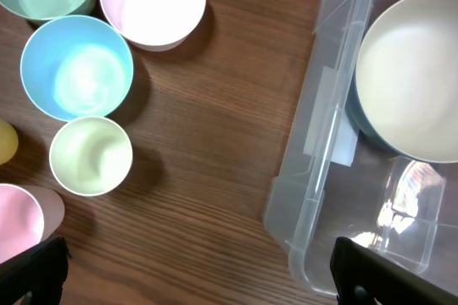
Query: How much does the wrist need to advance for the fingertips to be even with the cup at [91, 147]?
a: 14.0 centimetres b: 23.0 centimetres c: 37.6 centimetres
Result: b: 23.0 centimetres
Query: Figure out the distance from the fingertips to the container at [388, 200].
a: 38.1 centimetres b: 75.3 centimetres c: 19.3 centimetres
Result: a: 38.1 centimetres
Query: need to line up on the small bowl at [77, 60], how much each way
a: 15.5 centimetres to the left, 2.6 centimetres down b: 15.5 centimetres to the right, 2.6 centimetres up c: 15.5 centimetres to the right, 2.6 centimetres down d: 15.5 centimetres to the left, 2.6 centimetres up
Result: d: 15.5 centimetres to the left, 2.6 centimetres up
Query: If the end effector travels 13 centimetres straight along where it's pointed, does it stop short of the small bowl at [77, 60]?
a: No b: Yes
Result: b: Yes
Query: is the cup at [91, 147] more right than the gripper fingers
a: Yes b: No
Result: b: No
